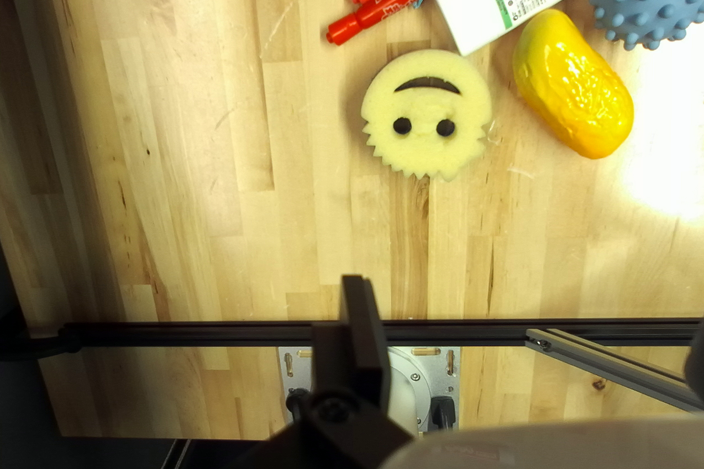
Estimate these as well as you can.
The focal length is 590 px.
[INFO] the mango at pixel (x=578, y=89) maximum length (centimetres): 11.4
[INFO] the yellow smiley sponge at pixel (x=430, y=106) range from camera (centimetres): 46.7
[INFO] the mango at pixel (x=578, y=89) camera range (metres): 0.436
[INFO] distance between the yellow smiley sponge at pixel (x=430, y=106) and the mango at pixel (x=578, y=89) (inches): 4.2
